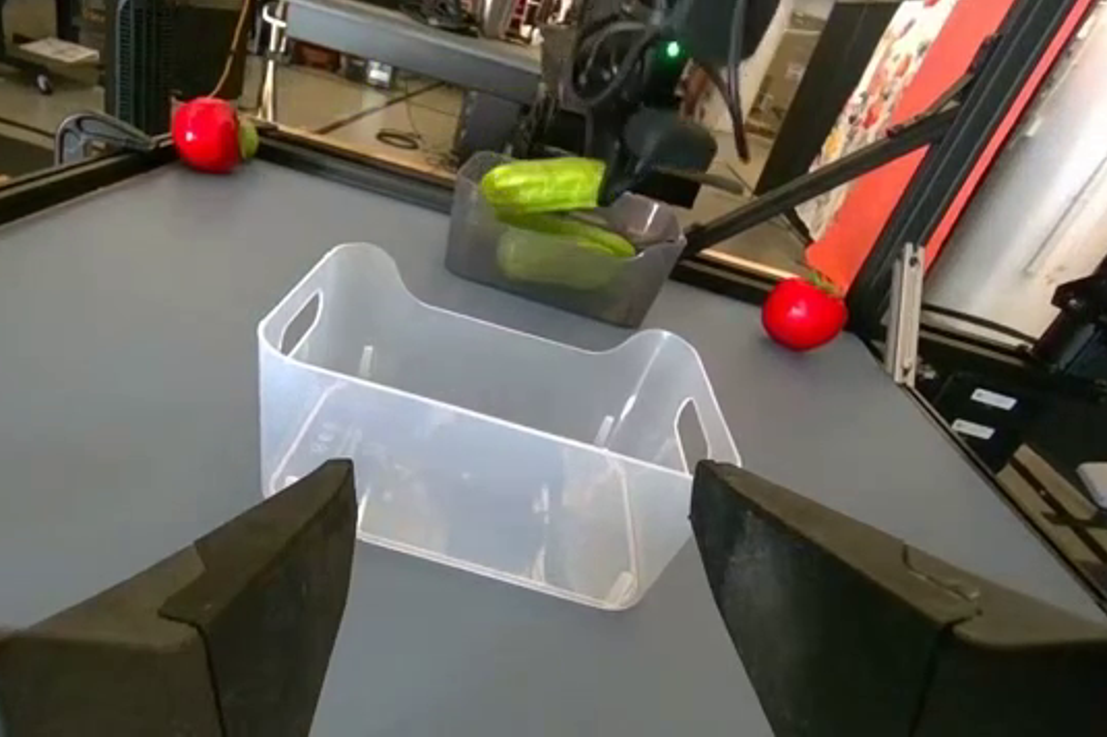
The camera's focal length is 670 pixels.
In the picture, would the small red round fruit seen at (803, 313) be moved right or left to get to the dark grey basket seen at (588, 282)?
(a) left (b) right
a
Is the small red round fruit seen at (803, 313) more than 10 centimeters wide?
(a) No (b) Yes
a
